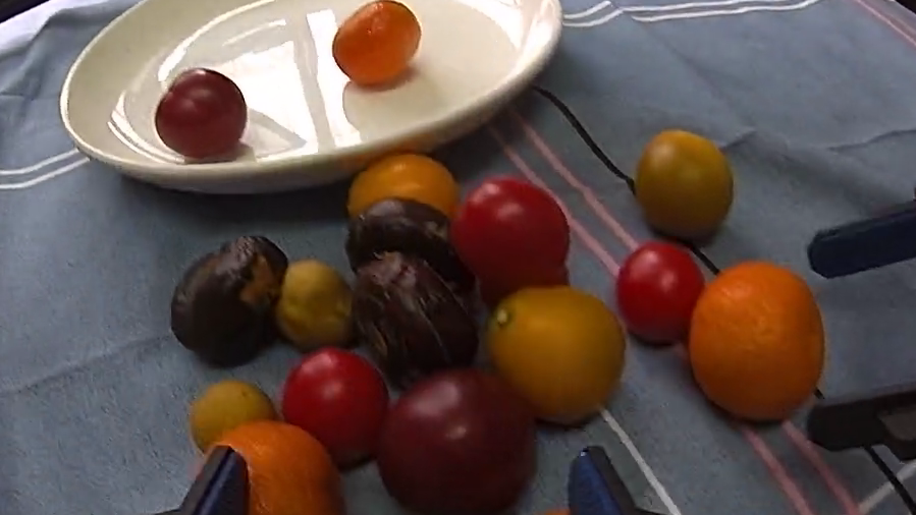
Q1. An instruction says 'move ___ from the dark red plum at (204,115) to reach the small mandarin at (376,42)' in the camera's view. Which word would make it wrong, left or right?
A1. Left

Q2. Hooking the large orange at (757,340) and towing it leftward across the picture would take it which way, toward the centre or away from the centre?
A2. Toward the centre

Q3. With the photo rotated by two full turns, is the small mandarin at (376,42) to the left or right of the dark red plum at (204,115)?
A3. Right

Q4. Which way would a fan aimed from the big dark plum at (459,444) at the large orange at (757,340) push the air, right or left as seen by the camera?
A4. Right

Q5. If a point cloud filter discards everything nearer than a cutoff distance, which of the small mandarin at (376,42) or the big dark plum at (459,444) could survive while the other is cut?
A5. The small mandarin

